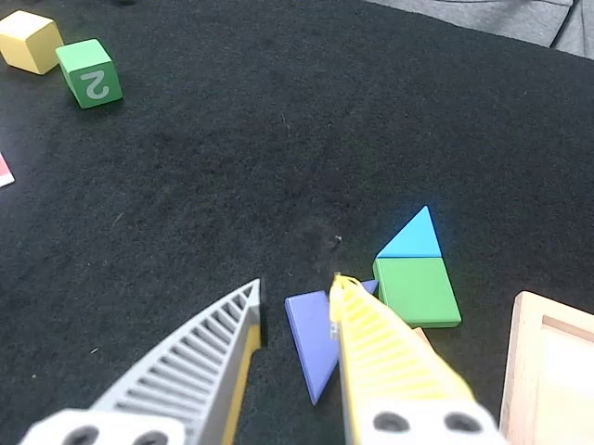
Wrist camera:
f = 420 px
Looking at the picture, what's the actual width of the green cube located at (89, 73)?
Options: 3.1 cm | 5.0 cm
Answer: 3.1 cm
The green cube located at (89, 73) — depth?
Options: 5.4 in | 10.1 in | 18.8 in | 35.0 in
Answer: 10.1 in
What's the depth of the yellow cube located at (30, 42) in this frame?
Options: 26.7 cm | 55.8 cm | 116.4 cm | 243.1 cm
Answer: 26.7 cm
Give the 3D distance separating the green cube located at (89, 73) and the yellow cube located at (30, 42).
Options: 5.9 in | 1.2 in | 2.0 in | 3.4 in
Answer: 2.0 in
